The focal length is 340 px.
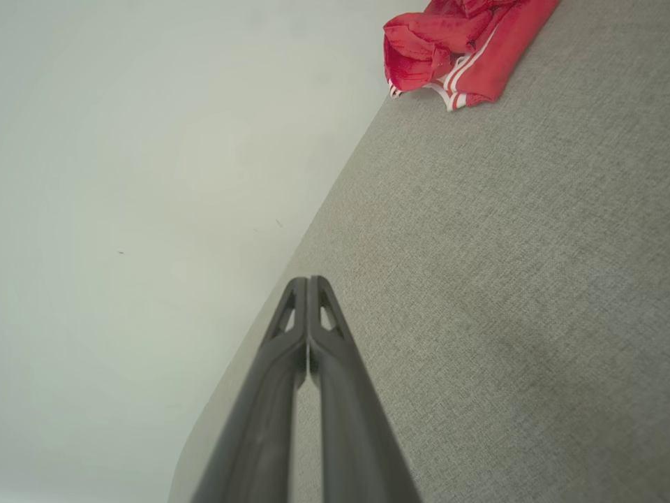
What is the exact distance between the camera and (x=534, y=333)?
0.519ft

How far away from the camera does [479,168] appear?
0.227 m

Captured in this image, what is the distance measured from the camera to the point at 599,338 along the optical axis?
0.137 m

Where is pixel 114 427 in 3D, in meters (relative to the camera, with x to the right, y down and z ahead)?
(-0.566, 0.452, 0.844)

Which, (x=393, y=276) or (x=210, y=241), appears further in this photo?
(x=210, y=241)

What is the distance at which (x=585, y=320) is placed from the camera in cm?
14.3

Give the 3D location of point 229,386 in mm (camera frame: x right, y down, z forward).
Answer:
(-157, 200, 503)

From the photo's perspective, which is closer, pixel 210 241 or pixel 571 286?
pixel 571 286

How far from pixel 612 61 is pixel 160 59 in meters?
0.554

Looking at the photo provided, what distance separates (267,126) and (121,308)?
477 millimetres

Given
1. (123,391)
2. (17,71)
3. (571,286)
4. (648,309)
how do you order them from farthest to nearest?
(123,391), (17,71), (571,286), (648,309)

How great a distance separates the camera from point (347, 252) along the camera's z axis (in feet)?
1.109

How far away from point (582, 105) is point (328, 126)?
1.492 feet

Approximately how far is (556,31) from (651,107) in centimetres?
10.1

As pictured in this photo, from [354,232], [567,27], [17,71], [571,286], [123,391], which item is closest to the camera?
[571,286]

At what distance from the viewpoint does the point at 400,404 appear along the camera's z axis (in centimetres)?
20.5

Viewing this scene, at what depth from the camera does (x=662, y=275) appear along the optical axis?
0.417 ft

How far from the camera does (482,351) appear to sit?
176 millimetres

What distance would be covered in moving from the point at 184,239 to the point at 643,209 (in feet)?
2.125

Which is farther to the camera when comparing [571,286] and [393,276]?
[393,276]

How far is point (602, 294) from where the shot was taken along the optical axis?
142 mm

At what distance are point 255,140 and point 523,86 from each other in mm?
448

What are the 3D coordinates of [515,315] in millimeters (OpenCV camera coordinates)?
(86, 31, 169)
